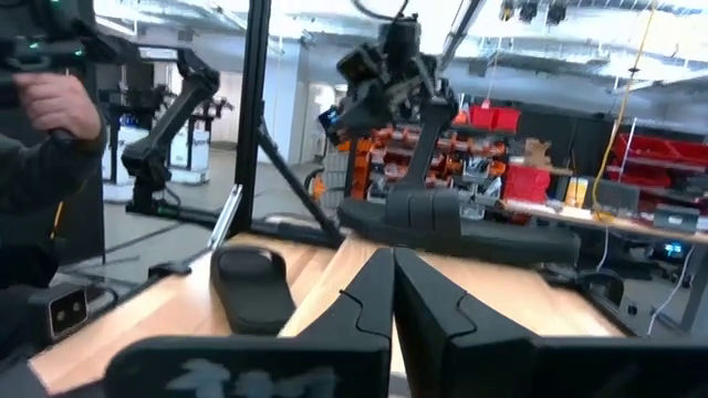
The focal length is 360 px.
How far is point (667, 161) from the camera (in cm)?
306.7
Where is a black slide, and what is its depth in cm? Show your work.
Location: (249, 278)
Opposite edges: (219, 297), (287, 282)
Size in pixels = √((287 − 219)² + (297 − 282)²) = 70 px
True size ≈ 9.8 cm
Depth = focal length × true size ÷ size in pixels = 360 × 9.8 ÷ 70 = 50.4 cm
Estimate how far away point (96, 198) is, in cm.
209.8
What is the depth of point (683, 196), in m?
2.87
